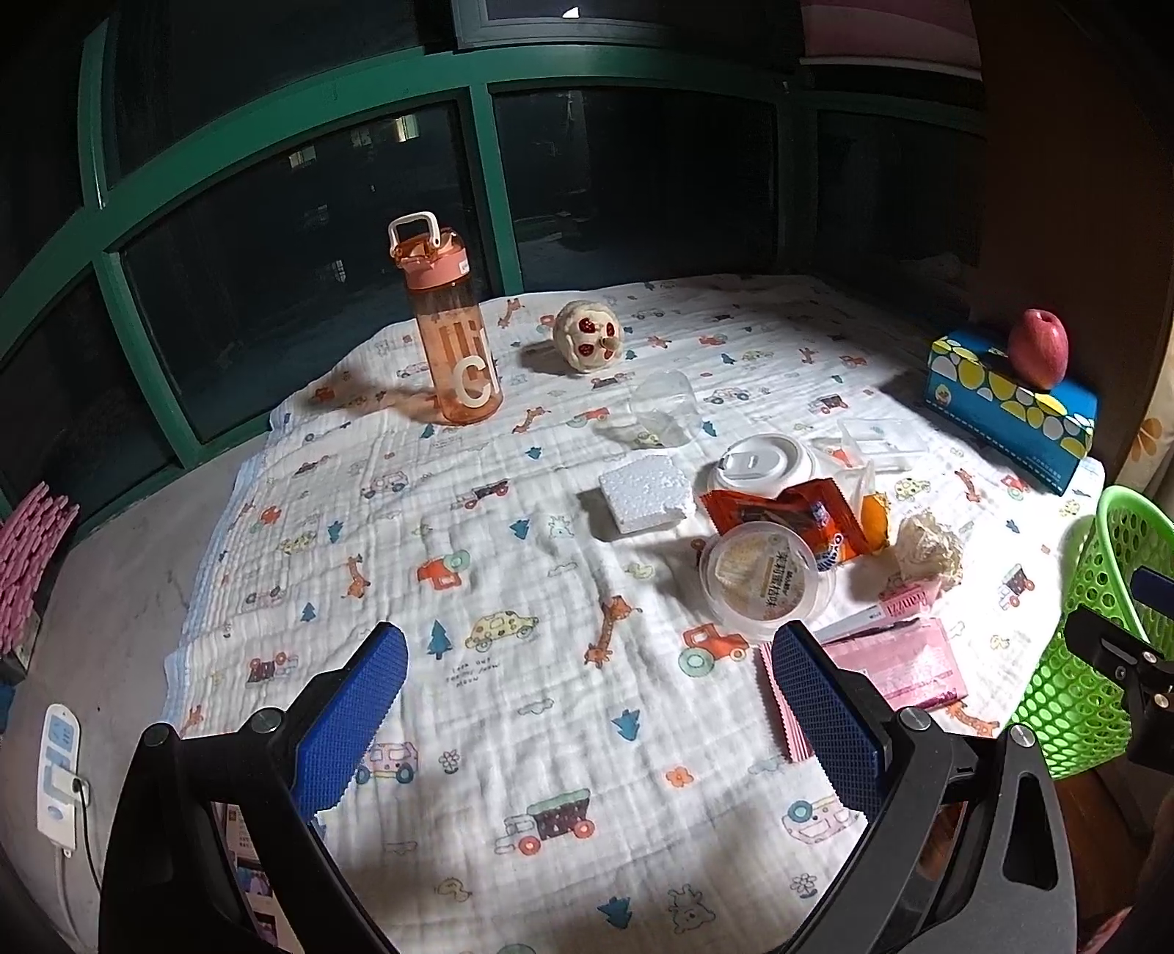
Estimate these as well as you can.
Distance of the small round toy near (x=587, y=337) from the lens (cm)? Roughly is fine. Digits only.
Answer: 51
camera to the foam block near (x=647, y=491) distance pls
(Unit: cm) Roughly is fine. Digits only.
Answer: 34
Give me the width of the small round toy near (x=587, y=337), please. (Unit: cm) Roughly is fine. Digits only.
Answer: 8
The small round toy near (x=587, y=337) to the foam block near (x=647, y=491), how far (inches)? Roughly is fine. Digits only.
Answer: 10
